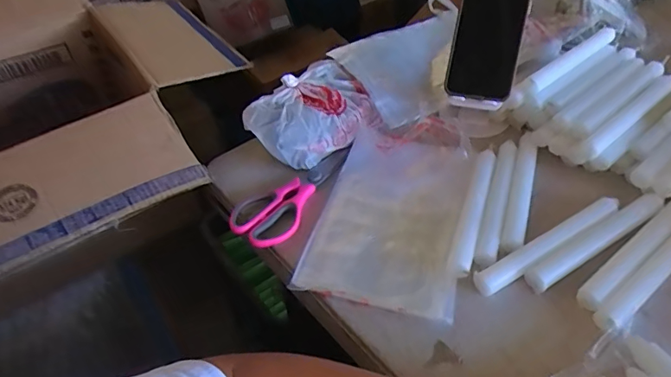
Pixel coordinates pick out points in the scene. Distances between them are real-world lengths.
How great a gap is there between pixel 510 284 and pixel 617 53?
0.425m

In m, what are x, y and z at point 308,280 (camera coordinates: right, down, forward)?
(-0.027, 0.091, 0.475)

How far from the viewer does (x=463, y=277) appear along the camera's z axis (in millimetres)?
463

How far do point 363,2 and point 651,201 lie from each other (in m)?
2.039

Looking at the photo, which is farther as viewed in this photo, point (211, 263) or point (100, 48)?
point (211, 263)

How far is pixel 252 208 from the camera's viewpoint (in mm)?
562

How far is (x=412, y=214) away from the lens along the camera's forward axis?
54.1 centimetres

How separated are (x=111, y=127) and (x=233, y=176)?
15.5cm

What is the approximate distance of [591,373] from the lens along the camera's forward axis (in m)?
0.380

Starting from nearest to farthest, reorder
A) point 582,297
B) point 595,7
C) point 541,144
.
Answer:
point 582,297, point 541,144, point 595,7

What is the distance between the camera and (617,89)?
0.612m

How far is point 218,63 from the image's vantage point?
92.1 cm

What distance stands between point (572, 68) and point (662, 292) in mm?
329

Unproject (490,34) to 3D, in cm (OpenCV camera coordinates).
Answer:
(19.2, -19.1, 59.2)

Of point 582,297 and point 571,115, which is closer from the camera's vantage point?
point 582,297

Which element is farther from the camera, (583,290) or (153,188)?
(153,188)

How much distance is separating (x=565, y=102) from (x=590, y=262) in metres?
0.225

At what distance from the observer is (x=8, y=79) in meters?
0.848

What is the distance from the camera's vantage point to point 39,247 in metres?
0.474

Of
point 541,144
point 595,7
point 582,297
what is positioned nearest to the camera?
point 582,297

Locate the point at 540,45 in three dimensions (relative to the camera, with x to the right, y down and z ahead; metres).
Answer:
(0.321, -0.224, 0.748)

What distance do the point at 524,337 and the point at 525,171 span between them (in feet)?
0.701

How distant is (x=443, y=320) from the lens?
1.416ft
